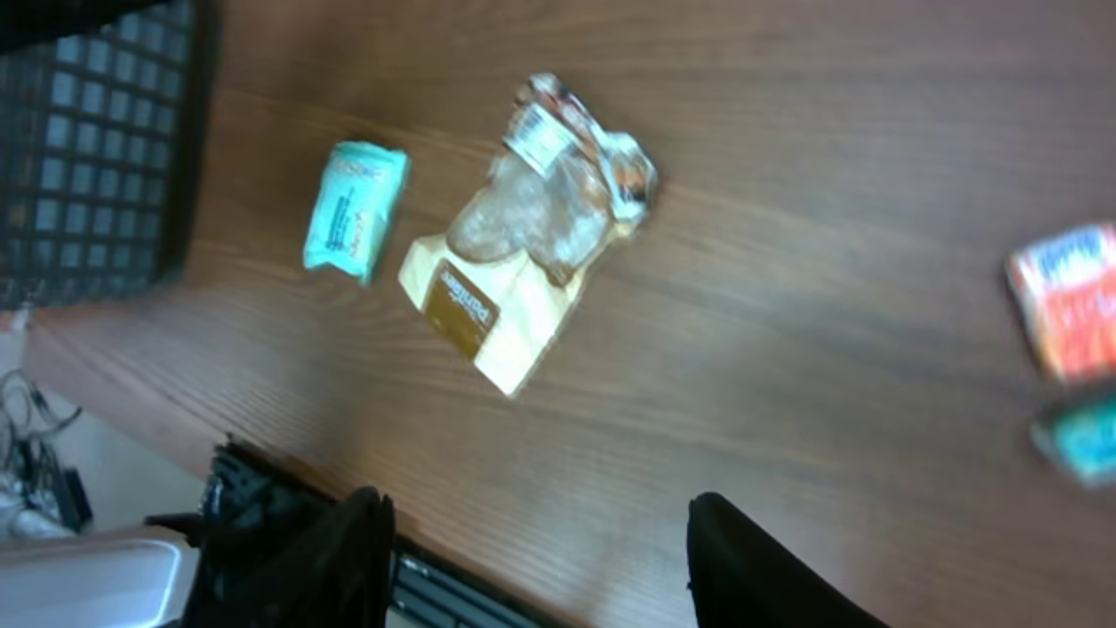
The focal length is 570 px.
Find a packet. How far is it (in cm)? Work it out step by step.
Location: (1064, 269)
Edge pixels: (1061, 236), (1061, 379)
Apparent span = 379 - 236 = 143 px
True span ~ 8.5 cm
Distance from the camera = focal length * true span / apparent span = 570 * 8.5 / 143 = 33.9 cm
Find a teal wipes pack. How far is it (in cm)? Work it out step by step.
Location: (367, 171)
Edge pixels: (338, 267), (373, 145)
Apparent span = sqrt((373 - 338)**2 + (267 - 145)**2) = 127 px
True span ~ 11.7 cm
Distance from the camera = focal length * true span / apparent span = 570 * 11.7 / 127 = 52.5 cm
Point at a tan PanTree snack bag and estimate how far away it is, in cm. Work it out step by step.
Location: (494, 273)
Edge pixels: (447, 337), (600, 129)
Apparent span = sqrt((600 - 447)**2 + (337 - 129)**2) = 258 px
True span ~ 21.1 cm
Distance from the camera = focal length * true span / apparent span = 570 * 21.1 / 258 = 46.6 cm
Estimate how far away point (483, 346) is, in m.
0.473
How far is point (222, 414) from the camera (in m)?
0.622
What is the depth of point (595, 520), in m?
0.457
